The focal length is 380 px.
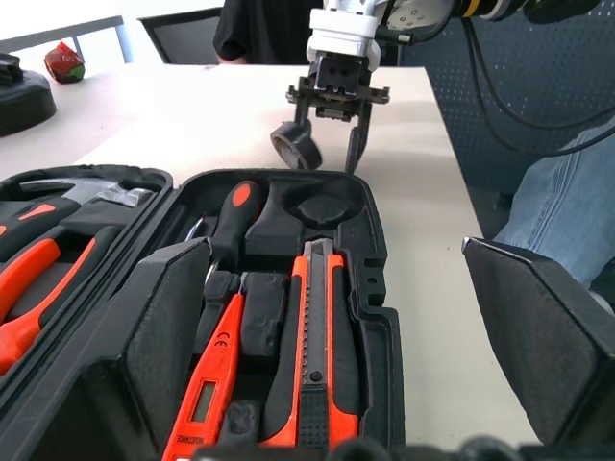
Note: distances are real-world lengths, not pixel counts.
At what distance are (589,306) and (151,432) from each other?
8.0cm

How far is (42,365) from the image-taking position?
0.534 ft

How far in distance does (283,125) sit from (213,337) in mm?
201

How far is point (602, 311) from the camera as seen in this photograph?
0.064 metres

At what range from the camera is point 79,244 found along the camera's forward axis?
9.65 inches

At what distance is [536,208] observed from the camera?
753 mm

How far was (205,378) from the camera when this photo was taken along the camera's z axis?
6.25 inches

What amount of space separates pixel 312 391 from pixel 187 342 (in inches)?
3.28

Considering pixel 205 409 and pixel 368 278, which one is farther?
pixel 368 278

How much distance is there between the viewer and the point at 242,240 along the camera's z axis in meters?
0.240

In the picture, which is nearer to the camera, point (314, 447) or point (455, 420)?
point (314, 447)

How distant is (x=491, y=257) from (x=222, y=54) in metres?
1.063

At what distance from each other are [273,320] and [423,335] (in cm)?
8.0

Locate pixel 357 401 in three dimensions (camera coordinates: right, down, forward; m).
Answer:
(0.021, 0.067, 0.149)

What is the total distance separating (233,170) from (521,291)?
250mm

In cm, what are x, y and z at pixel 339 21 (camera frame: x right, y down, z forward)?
(2.4, -14.9, 26.7)

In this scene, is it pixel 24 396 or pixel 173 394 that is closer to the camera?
pixel 173 394

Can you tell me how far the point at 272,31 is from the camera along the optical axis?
93.4 centimetres

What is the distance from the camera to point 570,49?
916 mm

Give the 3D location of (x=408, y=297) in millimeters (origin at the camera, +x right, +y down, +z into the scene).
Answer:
(60, 38, 222)

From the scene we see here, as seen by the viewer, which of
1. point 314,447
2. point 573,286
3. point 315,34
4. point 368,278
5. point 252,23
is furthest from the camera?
point 252,23

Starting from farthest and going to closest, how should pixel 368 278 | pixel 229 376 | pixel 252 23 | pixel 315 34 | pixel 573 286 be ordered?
pixel 252 23
pixel 315 34
pixel 368 278
pixel 229 376
pixel 573 286

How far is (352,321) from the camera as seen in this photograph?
0.184 m
